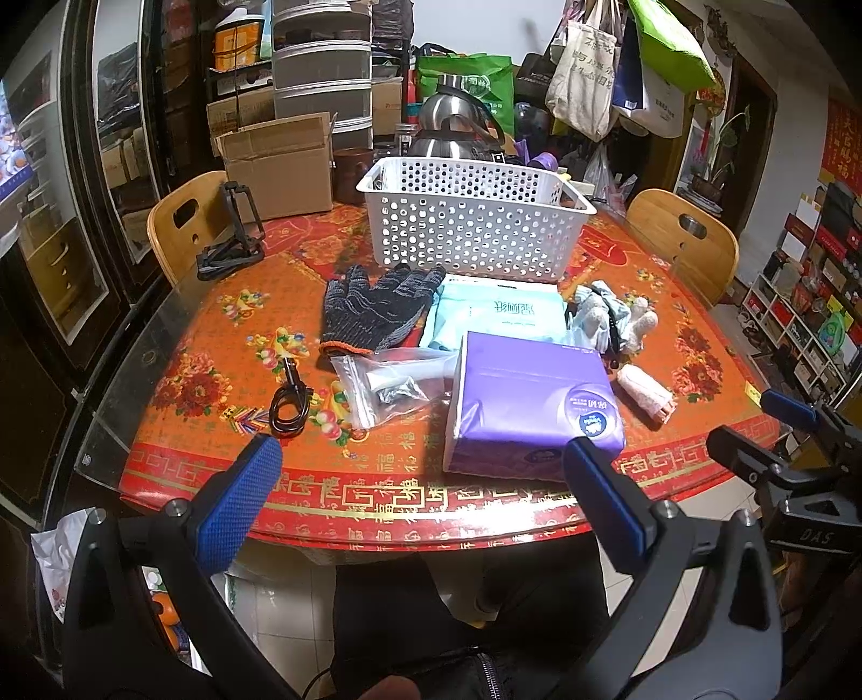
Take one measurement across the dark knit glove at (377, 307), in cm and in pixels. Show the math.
Actual size ~ 10.9 cm
Edges: (323, 304), (424, 311)
Size in the image = sqrt((424 - 323)**2 + (311 - 304)**2) = 101 px
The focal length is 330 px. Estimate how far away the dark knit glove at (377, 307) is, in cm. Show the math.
Depth = focal length * actual size / size in the image = 330 * 10.9 / 101 = 35.6 cm
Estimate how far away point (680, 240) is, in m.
0.70
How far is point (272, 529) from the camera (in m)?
0.20
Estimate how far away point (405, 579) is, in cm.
36.5
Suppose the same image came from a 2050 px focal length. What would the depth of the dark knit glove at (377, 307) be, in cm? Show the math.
Depth = focal length * actual size / size in the image = 2050 * 10.9 / 101 = 221.2 cm
